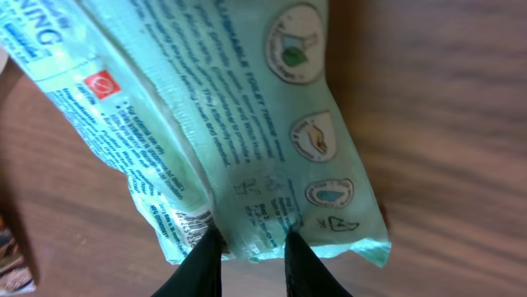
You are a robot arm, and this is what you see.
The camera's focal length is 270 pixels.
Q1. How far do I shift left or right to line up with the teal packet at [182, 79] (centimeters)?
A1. Left 2.1 centimeters.

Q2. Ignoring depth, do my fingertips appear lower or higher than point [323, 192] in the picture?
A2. Lower.

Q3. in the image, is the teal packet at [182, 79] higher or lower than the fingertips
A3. Higher.

